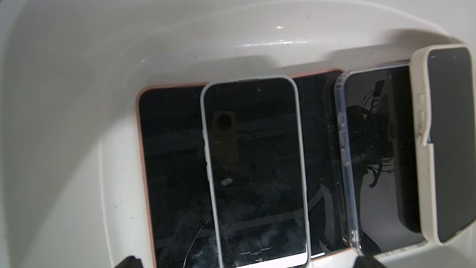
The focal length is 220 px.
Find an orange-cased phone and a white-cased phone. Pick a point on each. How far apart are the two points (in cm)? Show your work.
Orange-cased phone: at (171, 177), depth ≈ 16.7 cm
White-cased phone: at (255, 177), depth ≈ 17.0 cm
Difference across the image ≈ 6.2 cm
Depth difference = 17.0 - 16.7 = 0.3 cm
Distance = √(difference across the image² + depth difference²) = √(6.2² + 0.3²) = 6.2 cm
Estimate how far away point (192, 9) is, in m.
0.144
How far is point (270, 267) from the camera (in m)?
0.177
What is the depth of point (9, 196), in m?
0.102
